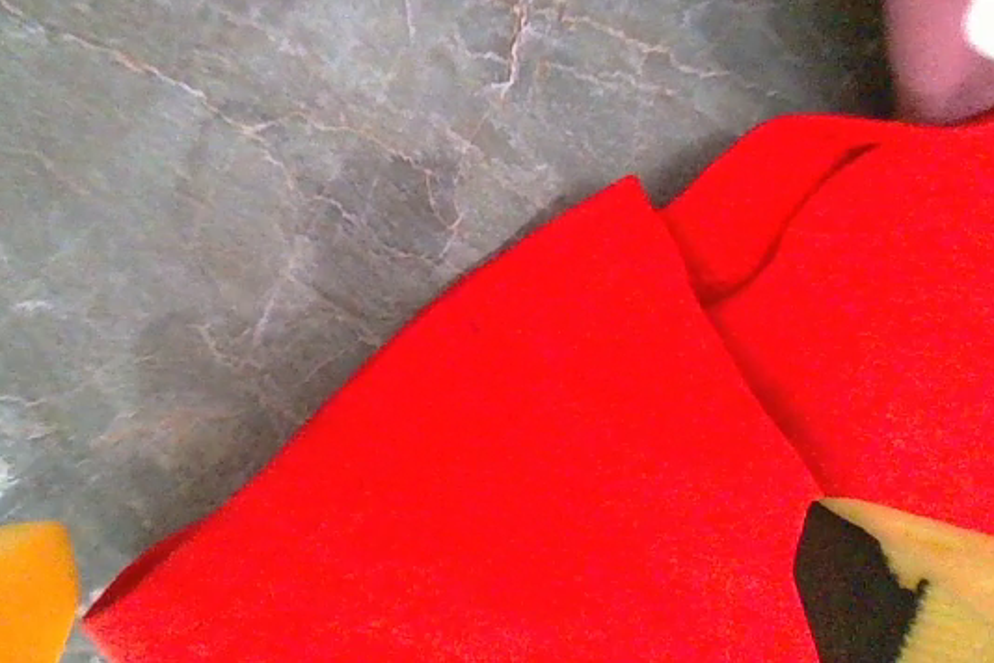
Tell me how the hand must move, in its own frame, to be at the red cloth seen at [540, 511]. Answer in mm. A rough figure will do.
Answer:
Right 21 mm / down 32 mm / forward 38 mm
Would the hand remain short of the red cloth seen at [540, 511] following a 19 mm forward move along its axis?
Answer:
Yes
